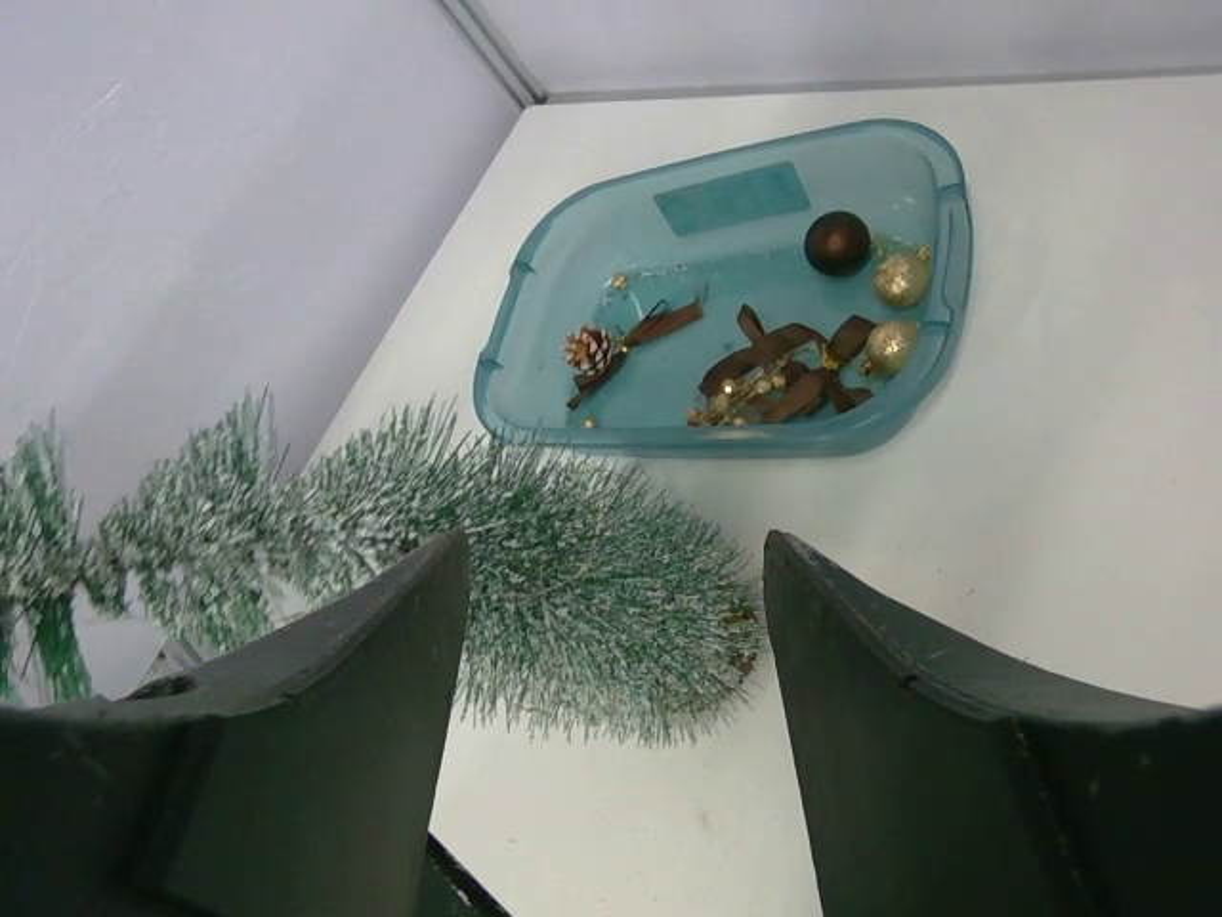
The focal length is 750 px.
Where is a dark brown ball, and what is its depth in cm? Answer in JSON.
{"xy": [837, 237], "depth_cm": 54.0}
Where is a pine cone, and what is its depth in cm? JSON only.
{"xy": [587, 348], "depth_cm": 63.4}
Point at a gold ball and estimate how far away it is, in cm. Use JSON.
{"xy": [902, 277], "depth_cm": 51.2}
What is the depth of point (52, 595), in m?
0.18
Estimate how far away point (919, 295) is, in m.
0.51
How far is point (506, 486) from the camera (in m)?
0.25
